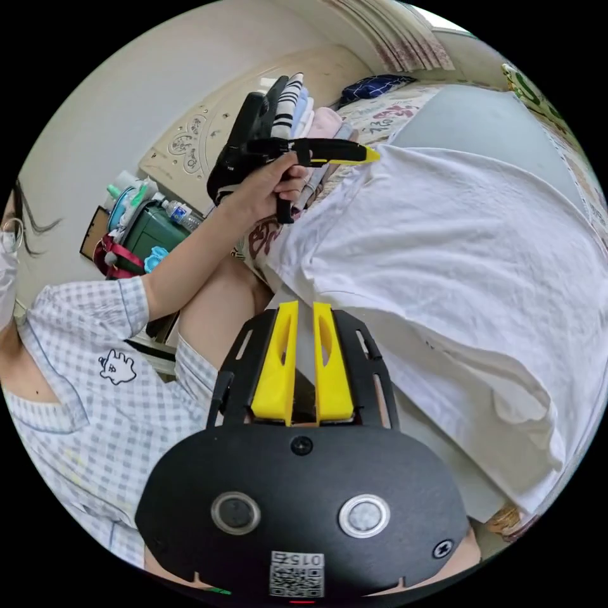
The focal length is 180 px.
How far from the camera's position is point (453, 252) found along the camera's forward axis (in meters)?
0.151

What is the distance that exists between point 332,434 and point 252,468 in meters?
0.026

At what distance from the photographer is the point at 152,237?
2.698 ft

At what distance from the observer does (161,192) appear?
92.2cm

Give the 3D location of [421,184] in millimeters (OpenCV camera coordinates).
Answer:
(185, -192, 197)

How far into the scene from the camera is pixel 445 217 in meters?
0.164

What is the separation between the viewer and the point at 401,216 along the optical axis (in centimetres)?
20.5

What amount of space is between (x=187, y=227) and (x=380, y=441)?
51.92 inches

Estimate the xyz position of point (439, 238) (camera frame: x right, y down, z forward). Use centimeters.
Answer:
(16.4, -8.5, 16.5)

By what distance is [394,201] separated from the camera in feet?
0.715

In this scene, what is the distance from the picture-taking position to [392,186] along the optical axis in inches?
9.00

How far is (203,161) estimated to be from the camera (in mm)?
941

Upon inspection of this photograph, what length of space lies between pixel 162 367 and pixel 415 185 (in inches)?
54.11

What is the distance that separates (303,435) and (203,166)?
1.613 meters

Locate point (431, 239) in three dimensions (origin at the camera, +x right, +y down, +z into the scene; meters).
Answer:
(0.157, -0.084, 0.171)

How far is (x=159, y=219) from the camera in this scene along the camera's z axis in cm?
80.9

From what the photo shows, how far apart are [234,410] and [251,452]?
2.0 cm
